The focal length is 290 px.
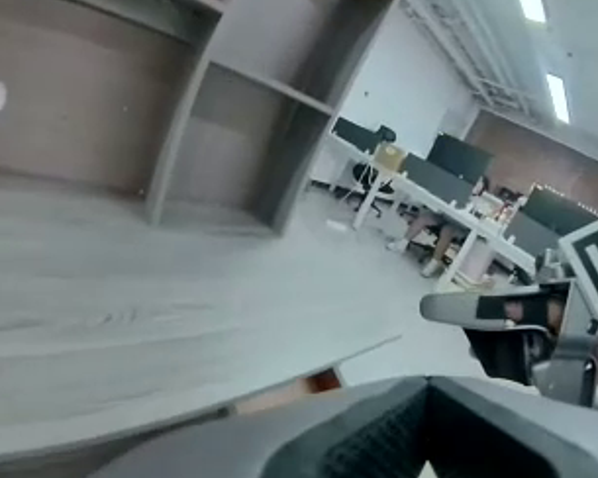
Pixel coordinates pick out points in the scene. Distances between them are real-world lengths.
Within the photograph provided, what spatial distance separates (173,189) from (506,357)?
582 millimetres

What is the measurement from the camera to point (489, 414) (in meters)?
0.063

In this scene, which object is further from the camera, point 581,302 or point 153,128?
point 153,128

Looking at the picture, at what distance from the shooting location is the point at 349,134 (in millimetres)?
3072

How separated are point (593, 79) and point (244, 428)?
3.569m

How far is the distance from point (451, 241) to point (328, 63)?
94.20 inches

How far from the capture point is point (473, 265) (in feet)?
7.131

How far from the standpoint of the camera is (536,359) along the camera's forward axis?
16.7 cm

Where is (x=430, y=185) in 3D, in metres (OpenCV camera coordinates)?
(1.062, -0.464, 2.271)

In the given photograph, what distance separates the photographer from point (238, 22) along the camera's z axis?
45.3 cm

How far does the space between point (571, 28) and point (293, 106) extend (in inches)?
107.64

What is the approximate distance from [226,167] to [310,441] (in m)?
0.586

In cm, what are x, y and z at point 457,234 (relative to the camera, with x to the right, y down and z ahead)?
(140.6, -4.7, 240.0)

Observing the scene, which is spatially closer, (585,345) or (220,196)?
(585,345)

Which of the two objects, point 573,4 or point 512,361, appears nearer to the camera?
point 512,361

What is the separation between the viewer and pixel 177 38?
43.5cm

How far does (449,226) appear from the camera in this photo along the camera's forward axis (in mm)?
2444

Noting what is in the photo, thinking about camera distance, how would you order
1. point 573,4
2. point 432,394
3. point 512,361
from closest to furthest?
1. point 432,394
2. point 512,361
3. point 573,4

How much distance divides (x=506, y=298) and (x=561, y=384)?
8.0cm

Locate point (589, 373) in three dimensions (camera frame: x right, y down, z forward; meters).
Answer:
(0.202, 0.106, 0.135)

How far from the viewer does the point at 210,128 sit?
1.779ft

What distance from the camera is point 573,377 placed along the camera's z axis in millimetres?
137

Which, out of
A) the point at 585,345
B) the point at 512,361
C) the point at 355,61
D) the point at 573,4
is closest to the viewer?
the point at 585,345
